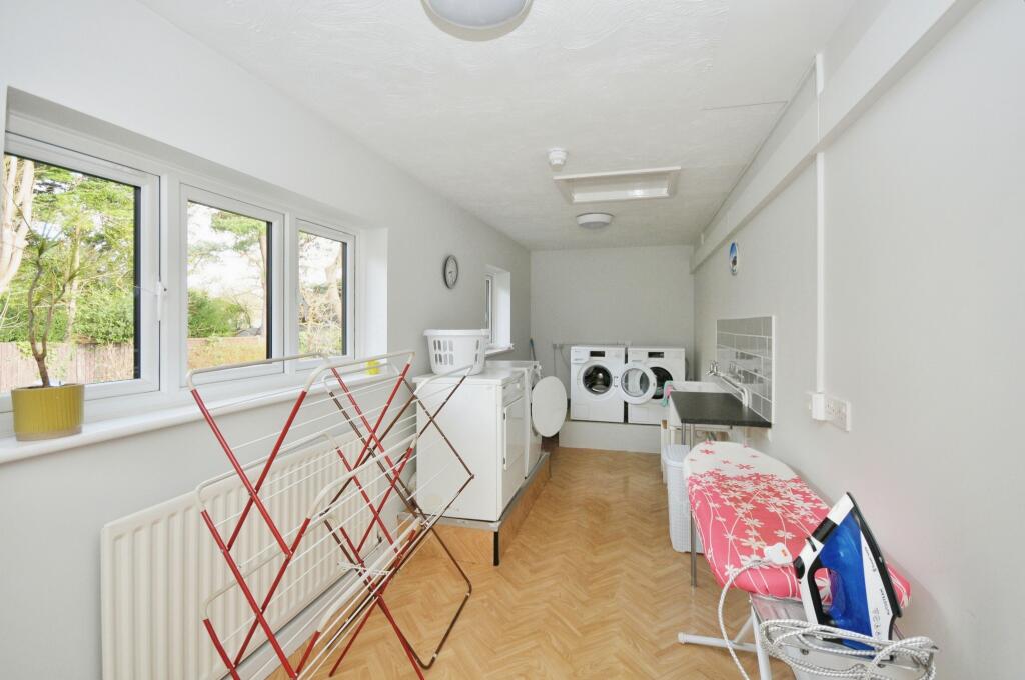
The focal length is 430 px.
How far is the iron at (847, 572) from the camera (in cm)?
88.3
